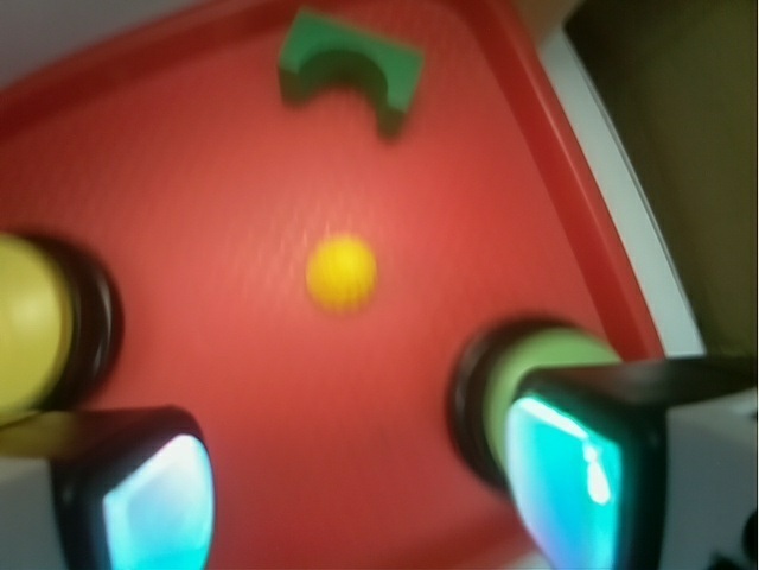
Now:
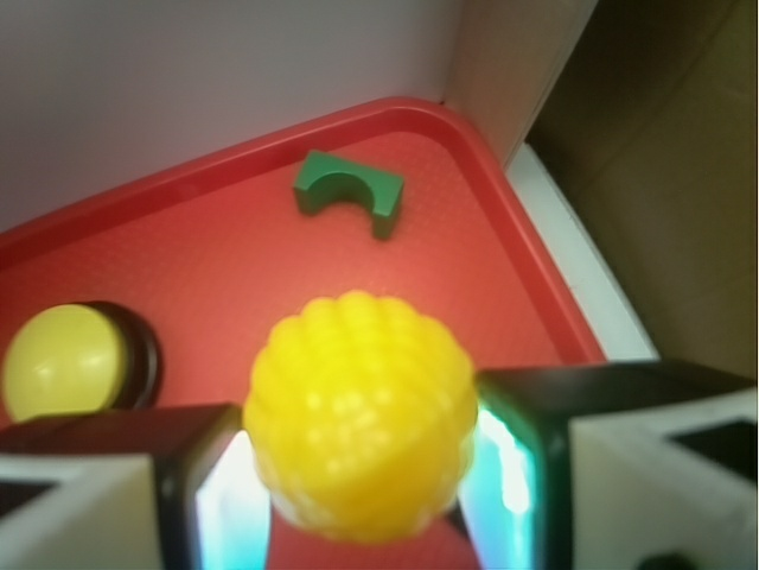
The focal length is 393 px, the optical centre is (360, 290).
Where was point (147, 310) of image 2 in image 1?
[93, 236]
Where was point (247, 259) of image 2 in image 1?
[217, 165]
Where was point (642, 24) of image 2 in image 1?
out of view
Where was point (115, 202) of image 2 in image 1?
[33, 92]
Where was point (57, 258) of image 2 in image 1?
out of view
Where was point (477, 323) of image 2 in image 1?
[500, 245]
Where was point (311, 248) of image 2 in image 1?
[300, 151]
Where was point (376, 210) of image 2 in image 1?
[390, 103]
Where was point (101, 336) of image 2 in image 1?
[36, 281]
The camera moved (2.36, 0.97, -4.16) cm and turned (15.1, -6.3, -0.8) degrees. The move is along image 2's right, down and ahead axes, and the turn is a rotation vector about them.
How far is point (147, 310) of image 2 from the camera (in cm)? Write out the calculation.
Match in image 1: (93, 236)
Lens distortion: too large to triangulate
Depth ~ 23.3 cm
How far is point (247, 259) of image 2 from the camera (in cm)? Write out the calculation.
Match in image 1: (217, 165)
Lens distortion: small
With the camera's turn undone = (217, 165) rotated by (-15.1, 6.3, 0.8) degrees = (271, 273)
Parallax in x = 271 - 247 = 24 px
Pixels from centre = 271 - 360 = -89 px
Depth = (focal length * move right - pixels from centre * move ahead) / parallax = (393 * 2.36 - (-89) * (-4.16)) / 24 = (927.48 - 370.24) / 24 = 557.24 / 24 = 23.2 cm
